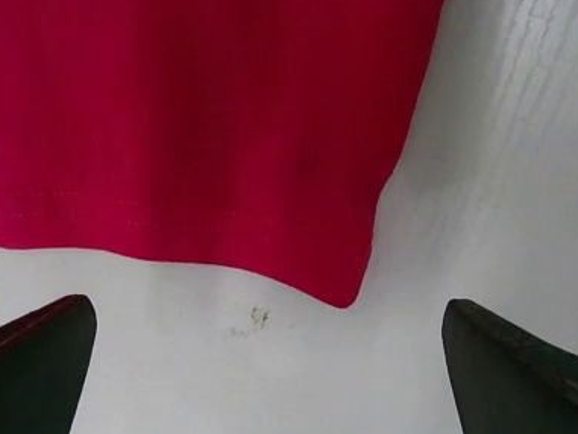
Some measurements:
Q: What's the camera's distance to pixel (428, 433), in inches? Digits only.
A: 9.0
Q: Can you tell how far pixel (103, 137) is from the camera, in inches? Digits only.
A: 6.9
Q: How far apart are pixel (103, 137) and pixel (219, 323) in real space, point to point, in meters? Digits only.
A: 0.077
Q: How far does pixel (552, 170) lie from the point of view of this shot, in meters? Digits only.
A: 0.167
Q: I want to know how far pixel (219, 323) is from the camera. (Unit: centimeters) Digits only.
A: 21.0
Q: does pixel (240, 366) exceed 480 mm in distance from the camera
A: no
